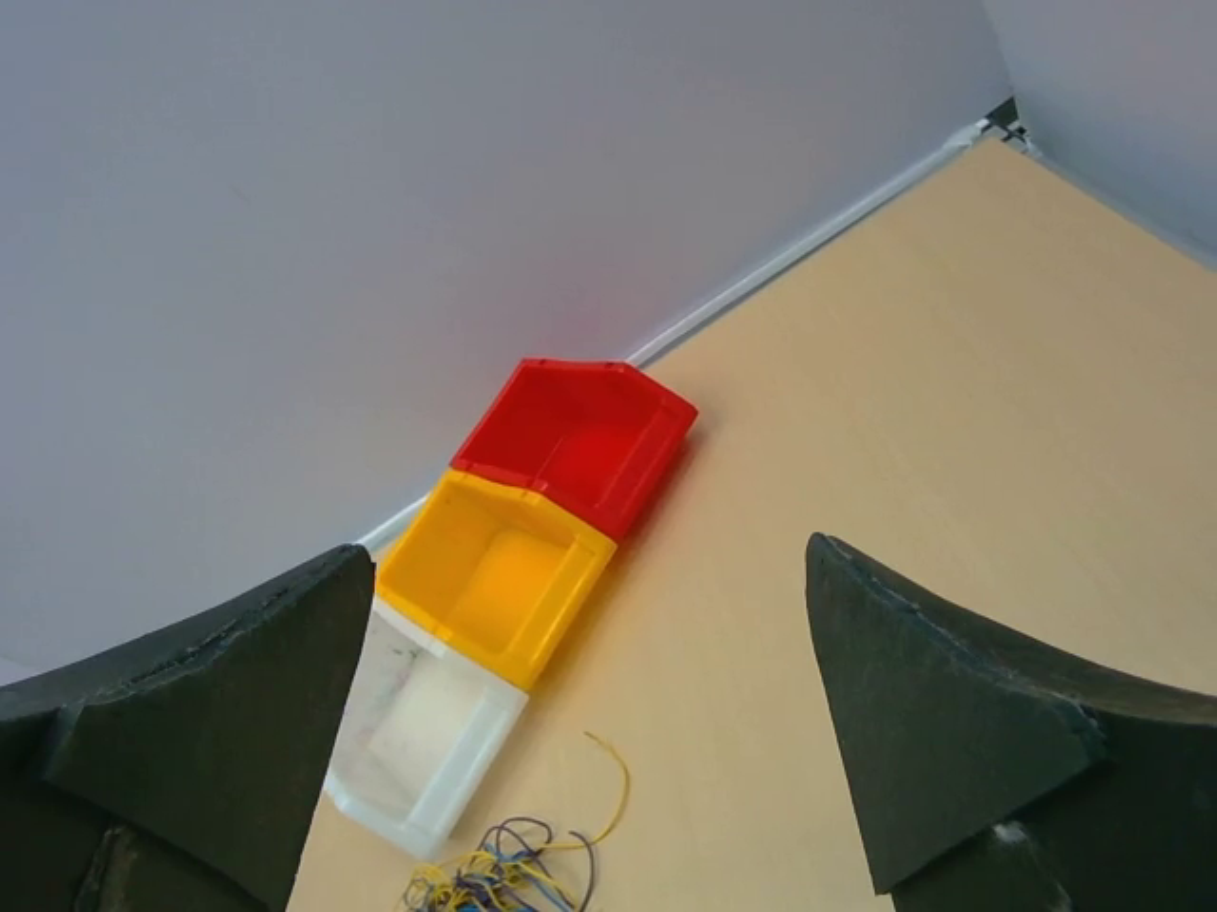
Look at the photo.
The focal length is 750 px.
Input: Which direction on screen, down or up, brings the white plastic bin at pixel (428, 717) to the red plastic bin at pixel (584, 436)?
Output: up
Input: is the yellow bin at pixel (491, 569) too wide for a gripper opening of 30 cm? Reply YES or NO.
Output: NO
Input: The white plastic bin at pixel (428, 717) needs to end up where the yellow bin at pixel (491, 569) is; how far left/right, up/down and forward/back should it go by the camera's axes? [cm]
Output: 3.9 cm right; 10.7 cm up; 6.3 cm forward
